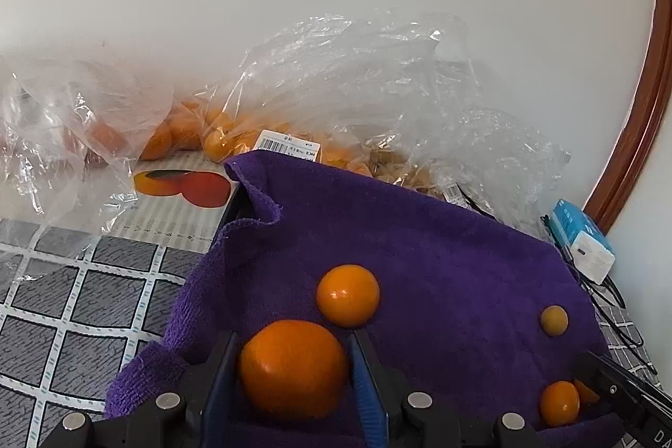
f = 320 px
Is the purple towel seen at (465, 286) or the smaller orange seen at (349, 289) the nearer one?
smaller orange
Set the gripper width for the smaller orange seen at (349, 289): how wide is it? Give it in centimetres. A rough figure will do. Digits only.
3
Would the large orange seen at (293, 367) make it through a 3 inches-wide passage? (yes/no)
Yes
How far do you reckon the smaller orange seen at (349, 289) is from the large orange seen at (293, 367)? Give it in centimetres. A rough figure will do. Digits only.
7
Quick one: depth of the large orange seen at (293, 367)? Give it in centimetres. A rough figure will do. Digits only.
10
